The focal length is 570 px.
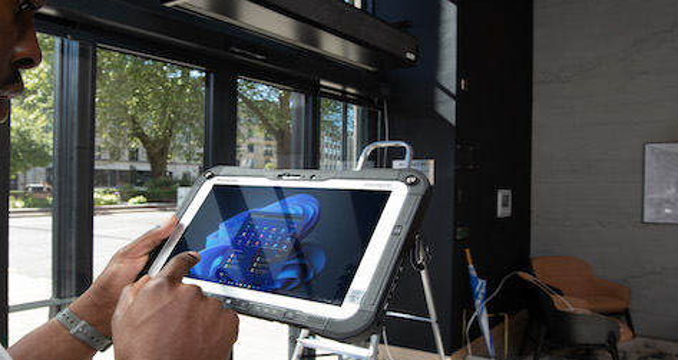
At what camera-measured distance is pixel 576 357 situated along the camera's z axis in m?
5.12

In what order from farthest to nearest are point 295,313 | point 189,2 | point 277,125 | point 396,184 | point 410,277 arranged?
point 410,277
point 277,125
point 189,2
point 396,184
point 295,313

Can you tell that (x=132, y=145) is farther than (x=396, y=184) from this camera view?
Yes

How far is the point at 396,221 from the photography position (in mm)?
1045

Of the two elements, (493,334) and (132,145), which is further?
(493,334)

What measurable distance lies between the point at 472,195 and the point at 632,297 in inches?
90.5

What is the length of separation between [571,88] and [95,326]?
19.6ft

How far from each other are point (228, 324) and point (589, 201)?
5.92 meters

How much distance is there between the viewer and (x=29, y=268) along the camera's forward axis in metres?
2.13

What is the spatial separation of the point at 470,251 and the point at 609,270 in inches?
79.1

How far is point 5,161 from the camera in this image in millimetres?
1890

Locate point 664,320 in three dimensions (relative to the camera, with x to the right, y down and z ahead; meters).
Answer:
(3.04, 1.34, 5.80)

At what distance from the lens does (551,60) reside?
20.4ft

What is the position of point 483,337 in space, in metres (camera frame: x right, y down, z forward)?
(1.20, 1.34, 4.98)

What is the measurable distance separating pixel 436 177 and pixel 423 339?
125 centimetres

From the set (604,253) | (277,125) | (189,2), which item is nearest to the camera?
(189,2)

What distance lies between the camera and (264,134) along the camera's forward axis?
3438 millimetres

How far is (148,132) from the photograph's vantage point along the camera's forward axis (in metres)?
2.65

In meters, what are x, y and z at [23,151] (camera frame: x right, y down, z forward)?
(-1.22, -0.11, 2.05)

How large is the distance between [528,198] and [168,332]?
5964 millimetres

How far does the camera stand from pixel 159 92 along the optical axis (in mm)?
2721

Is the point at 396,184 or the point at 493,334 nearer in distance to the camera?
the point at 396,184

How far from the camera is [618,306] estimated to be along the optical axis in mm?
5321
